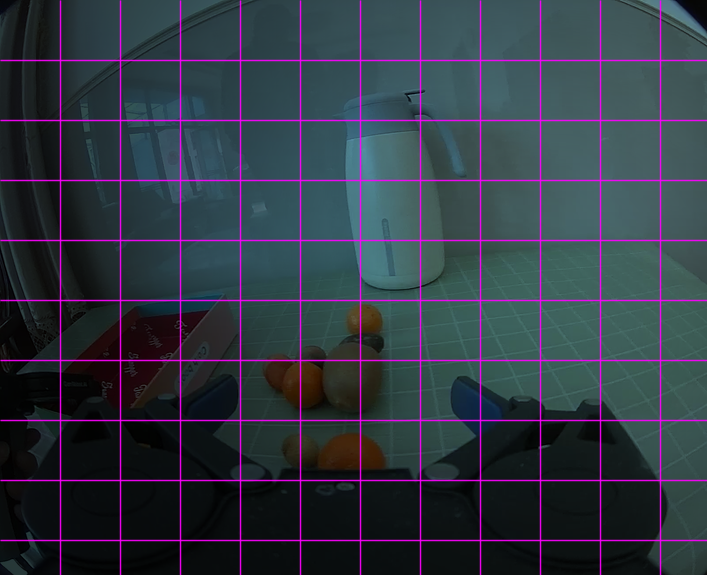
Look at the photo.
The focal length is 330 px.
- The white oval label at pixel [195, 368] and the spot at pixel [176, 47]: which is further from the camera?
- The spot at pixel [176, 47] is more distant.
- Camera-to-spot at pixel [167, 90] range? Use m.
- Approximately 0.454m.
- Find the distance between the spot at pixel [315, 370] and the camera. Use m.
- Depth: 0.259m.
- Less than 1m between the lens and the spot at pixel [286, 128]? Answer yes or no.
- yes
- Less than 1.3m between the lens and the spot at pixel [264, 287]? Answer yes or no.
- yes
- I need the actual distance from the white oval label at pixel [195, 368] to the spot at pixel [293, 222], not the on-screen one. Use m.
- It's about 0.320m.
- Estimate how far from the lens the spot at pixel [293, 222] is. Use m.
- It's 0.541m away.
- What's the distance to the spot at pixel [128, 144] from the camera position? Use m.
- I'd say 0.503m.
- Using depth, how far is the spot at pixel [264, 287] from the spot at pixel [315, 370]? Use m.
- Approximately 0.306m.
